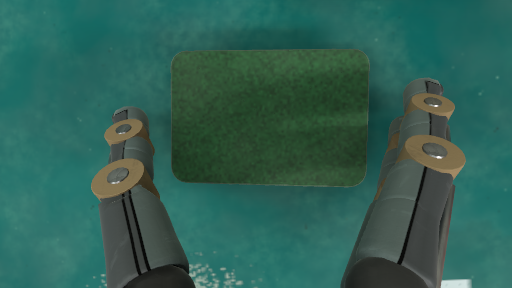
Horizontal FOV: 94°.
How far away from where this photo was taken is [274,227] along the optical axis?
0.148m

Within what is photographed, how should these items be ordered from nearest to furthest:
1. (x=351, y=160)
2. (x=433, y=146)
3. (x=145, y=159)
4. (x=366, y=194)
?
(x=433, y=146) < (x=145, y=159) < (x=351, y=160) < (x=366, y=194)

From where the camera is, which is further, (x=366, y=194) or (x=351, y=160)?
(x=366, y=194)

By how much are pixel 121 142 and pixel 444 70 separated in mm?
172

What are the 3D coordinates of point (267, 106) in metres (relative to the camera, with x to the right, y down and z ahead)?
(0.005, -0.018, 0.113)

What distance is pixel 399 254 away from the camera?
0.047m

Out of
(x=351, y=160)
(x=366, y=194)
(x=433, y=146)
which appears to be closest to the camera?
(x=433, y=146)

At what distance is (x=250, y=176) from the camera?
0.379 feet

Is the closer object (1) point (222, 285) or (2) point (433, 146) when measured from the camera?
(2) point (433, 146)

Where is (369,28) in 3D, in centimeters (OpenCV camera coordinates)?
(6.6, -6.7, 13.9)

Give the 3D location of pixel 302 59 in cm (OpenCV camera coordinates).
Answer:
(2.2, -3.9, 11.1)

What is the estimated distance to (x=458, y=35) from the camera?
0.136 metres

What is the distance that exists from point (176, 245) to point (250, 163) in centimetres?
5.7

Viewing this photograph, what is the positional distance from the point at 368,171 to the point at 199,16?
0.453ft

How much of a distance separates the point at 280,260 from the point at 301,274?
0.61 inches

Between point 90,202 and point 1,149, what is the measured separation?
0.070 meters

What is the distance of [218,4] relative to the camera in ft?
0.473

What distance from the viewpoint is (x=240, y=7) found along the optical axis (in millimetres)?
143

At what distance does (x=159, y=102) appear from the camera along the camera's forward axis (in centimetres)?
15.0

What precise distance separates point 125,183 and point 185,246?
0.304 ft

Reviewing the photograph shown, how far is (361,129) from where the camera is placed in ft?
0.363

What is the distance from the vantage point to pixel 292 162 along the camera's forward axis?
11.4cm

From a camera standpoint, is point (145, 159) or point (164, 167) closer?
point (145, 159)
